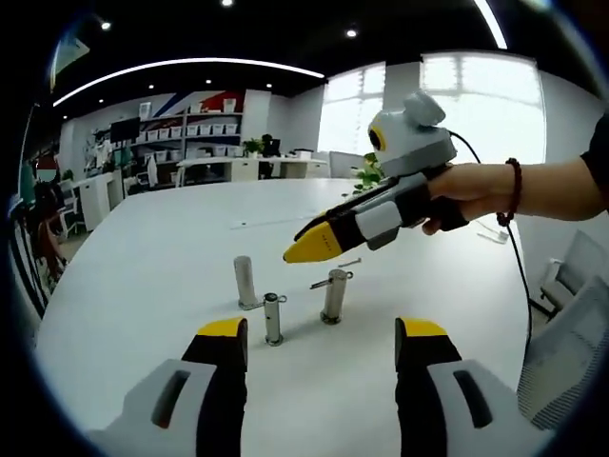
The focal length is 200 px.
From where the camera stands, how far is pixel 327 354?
179mm

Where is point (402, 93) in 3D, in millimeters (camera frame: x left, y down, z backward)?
(-1301, -2105, -2343)

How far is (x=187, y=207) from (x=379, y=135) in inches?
24.09

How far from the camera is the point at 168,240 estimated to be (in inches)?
13.66

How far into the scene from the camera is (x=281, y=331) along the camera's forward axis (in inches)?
7.93

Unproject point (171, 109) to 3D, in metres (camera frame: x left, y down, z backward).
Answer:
(3.804, -3.208, -3.537)

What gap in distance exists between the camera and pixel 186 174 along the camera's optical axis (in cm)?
335.8

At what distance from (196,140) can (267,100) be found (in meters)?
2.284

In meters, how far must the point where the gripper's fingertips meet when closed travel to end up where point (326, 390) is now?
0.087

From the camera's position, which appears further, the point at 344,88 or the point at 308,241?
the point at 344,88

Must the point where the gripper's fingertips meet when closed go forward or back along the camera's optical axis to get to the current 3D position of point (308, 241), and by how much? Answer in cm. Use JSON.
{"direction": "forward", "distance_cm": 6.1}

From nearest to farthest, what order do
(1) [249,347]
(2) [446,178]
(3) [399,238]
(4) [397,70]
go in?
(2) [446,178] < (1) [249,347] < (3) [399,238] < (4) [397,70]

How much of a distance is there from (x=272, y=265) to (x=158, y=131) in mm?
5459

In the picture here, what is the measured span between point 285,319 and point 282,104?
20.746 feet

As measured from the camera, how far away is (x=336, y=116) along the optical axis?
3899mm

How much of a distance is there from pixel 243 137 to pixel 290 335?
5.588 metres

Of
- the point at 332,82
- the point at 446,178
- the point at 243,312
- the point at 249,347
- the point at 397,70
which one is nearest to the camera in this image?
the point at 446,178

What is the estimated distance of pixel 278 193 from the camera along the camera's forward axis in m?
0.781

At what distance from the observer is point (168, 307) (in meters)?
0.197

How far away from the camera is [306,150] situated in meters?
4.045

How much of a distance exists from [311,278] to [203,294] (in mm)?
162

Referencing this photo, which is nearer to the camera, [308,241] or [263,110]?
[308,241]

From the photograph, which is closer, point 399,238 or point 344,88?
point 399,238

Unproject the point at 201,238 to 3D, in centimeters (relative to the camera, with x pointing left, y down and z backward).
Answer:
(24.3, 1.3, -37.6)

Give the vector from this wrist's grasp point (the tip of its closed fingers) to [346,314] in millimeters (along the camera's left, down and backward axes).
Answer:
(-34, 45, -121)

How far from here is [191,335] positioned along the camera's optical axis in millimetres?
170

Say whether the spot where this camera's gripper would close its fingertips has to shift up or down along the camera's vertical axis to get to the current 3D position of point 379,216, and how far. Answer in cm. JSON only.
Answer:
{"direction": "up", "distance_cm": 7.1}
